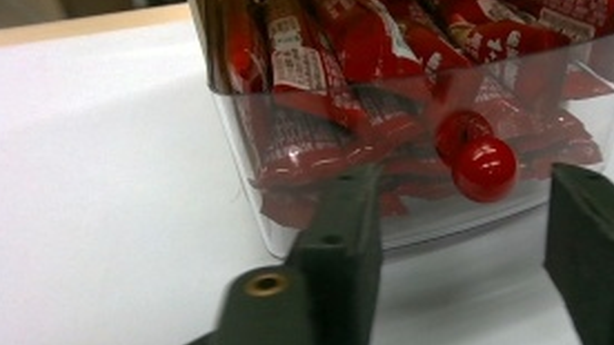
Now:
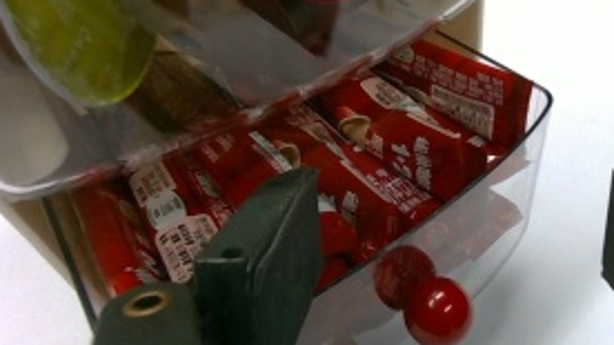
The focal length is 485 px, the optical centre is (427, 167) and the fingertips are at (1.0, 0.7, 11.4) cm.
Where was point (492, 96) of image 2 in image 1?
[596, 17]
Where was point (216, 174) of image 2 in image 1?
[334, 30]
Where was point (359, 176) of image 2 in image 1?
[451, 52]
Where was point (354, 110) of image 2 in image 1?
[465, 18]
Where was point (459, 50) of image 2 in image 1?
out of view
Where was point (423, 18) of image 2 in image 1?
out of view
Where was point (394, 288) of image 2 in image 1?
[450, 146]
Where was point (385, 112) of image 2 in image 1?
[492, 22]
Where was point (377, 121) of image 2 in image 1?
[481, 25]
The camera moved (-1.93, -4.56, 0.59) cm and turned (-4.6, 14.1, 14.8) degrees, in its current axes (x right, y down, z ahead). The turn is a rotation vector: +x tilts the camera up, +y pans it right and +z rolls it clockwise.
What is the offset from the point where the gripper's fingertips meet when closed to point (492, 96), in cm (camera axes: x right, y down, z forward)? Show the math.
In image 1: (596, 17)
Lens distortion: small
Without the rotation = (596, 17) rotated by (4.6, -14.1, -14.8) degrees = (427, -42)
Parallax in y = -42 - 96 = -138 px
Pixels from centre = -42 - 167 = -209 px
Depth = (focal length * move down - pixels from centre * move ahead) / parallax = (485 * (-4.56) - (-209) * 0.59) / (-138) = (-2211.6 - (-123.31)) / (-138) = -2088.29 / (-138) = 15.1 cm
Right of the camera = (x - centre x) * depth / focal length = (492 - 427) * 15.1 / 485 = 2.0 cm
Down from the camera = (y - centre y) * depth / focal length = (96 - 167) * 15.1 / 485 = -2.2 cm
From the fingertips = (right, down, depth) - fingertips = (2.0, -2.2, 15.1) - (1.0, 0.7, 11.4) = (1.0, -2.9, 3.7) cm
If I closed now, would that point be between the fingertips? no
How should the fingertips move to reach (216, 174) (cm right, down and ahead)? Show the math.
In image 1: (334, 30)
Lens distortion: small
Without the rotation = (334, 30) rotated by (4.6, -14.1, -14.8) degrees = (155, 21)
Parallax in y = 21 - 174 = -153 px
Pixels from centre = 21 - 167 = -146 px
Depth = (focal length * move down - pixels from centre * move ahead) / parallax = (485 * (-4.56) - (-146) * 0.59) / (-153) = (-2211.6 - (-86.14)) / (-153) = -2125.46 / (-153) = 13.9 cm
Right of the camera = (x - centre x) * depth / focal length = (216 - 427) * 13.9 / 485 = -6.0 cm
Down from the camera = (y - centre y) * depth / focal length = (174 - 167) * 13.9 / 485 = 0.2 cm
From the fingertips = (right, down, depth) - fingertips = (-6.0, 0.2, 13.9) - (1.0, 0.7, 11.4) = (-7.0, -0.5, 2.5) cm
If I closed now, would that point be between the fingertips? no
